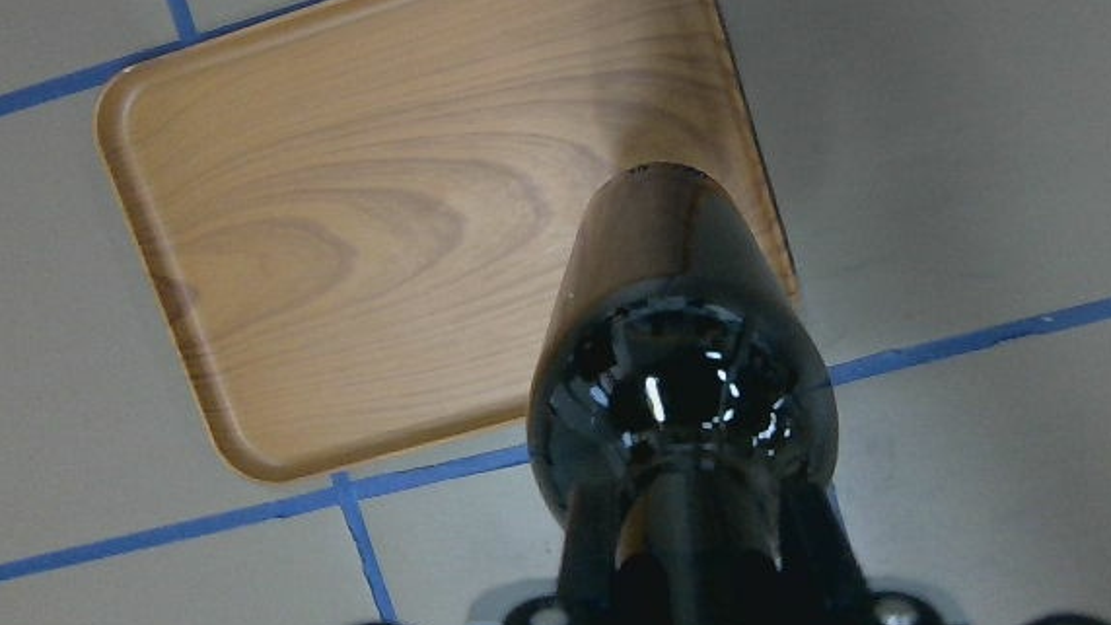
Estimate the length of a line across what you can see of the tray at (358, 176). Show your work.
True span: about 31.0 cm
Opposite edges: (158, 299), (742, 101)
Apparent span = sqrt((742 - 158)^2 + (299 - 101)^2) = 617 px
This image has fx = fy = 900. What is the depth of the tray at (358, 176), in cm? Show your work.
Depth = focal length * true span / apparent span = 900 * 31.0 / 617 = 45.2 cm
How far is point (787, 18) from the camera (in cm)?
42.0
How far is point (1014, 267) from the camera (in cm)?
43.1
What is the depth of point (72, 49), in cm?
44.7
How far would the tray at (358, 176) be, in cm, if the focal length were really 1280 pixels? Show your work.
Depth = focal length * true span / apparent span = 1280 * 31.0 / 617 = 64.3 cm
